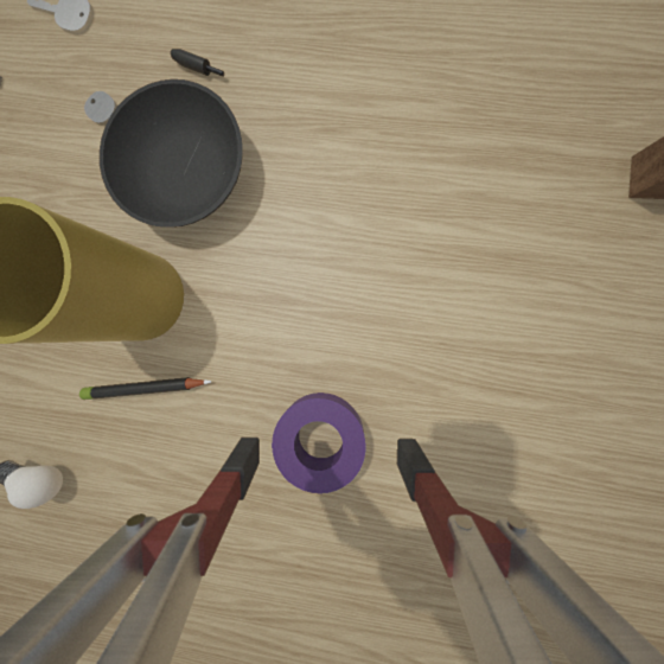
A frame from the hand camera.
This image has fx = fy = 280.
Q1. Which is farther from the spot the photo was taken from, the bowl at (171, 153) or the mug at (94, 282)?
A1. The bowl.

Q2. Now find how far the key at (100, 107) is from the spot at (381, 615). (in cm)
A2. 42.6 cm.

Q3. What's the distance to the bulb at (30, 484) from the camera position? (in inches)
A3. 7.4 in.

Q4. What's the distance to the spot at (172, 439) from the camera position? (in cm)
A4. 20.5 cm.

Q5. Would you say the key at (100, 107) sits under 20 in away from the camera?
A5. Yep.

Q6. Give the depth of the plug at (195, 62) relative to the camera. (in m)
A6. 0.199 m.

